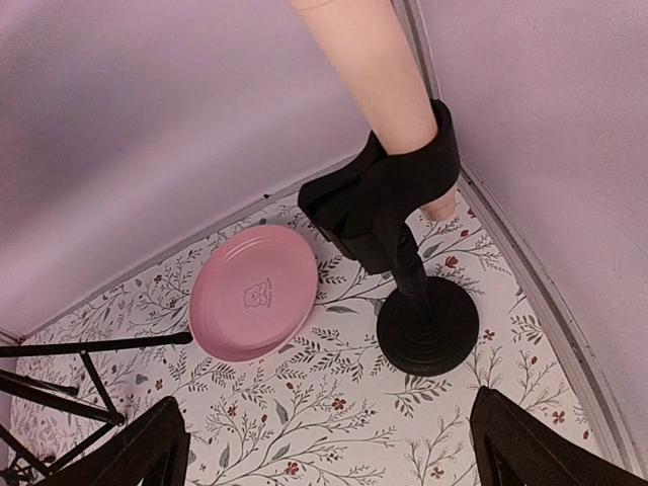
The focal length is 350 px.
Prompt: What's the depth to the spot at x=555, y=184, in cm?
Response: It's 27 centimeters away.

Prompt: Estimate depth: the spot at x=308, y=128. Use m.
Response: Approximately 0.50 meters.

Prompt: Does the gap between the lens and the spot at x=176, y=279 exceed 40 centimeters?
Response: Yes

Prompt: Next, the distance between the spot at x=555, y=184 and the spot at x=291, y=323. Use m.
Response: ~0.33 meters

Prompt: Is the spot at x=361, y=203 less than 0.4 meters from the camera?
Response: Yes

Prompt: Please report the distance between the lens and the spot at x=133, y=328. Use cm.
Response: About 52 centimeters from the camera.

